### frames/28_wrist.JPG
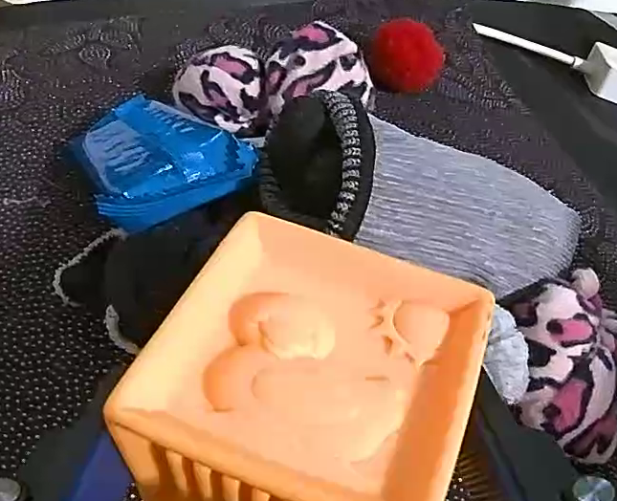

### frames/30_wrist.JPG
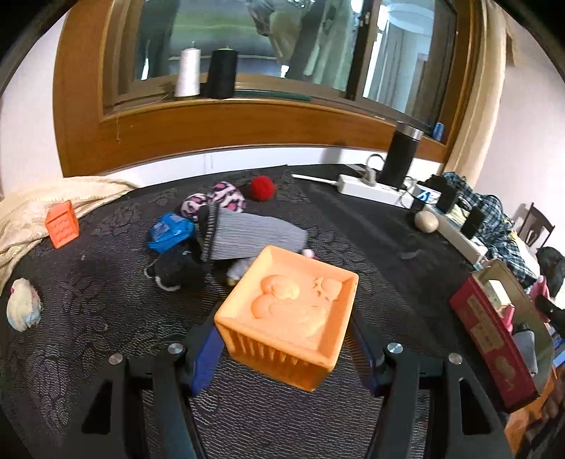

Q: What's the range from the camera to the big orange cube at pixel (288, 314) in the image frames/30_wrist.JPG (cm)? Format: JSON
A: {"value_cm": 9.2}
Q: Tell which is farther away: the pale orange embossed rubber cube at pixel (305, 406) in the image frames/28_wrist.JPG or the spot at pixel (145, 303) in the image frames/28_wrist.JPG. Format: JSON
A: {"value": "spot at pixel (145, 303) in the image frames/28_wrist.JPG"}
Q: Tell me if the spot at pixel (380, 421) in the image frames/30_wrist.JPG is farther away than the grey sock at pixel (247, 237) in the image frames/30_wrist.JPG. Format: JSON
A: {"value": false}
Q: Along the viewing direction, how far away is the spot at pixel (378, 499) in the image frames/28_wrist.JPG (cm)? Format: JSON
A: {"value_cm": 8.3}
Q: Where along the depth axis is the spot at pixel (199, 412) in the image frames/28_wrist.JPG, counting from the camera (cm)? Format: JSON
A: {"value_cm": 9.0}
